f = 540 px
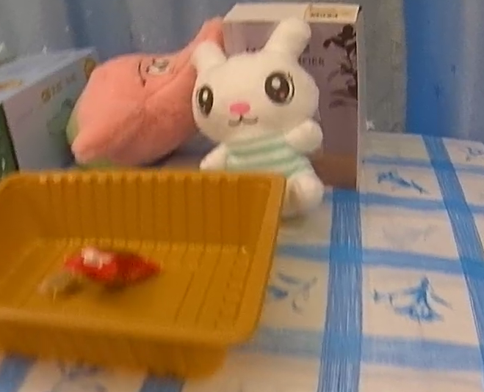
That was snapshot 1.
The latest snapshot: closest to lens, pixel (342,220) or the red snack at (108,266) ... The red snack at (108,266).
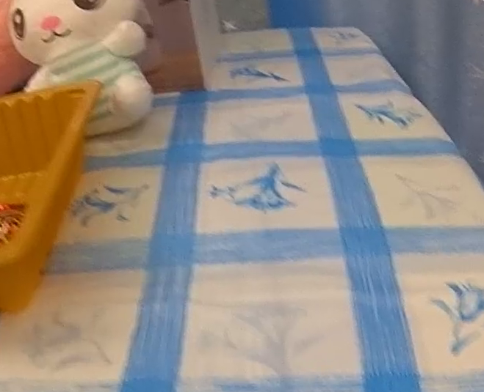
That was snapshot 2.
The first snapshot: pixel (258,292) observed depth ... 327 mm.
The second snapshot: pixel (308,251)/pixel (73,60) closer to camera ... Pixel (308,251).
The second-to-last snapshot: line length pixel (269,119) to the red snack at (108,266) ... 194 mm.
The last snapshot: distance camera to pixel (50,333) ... 291 mm.
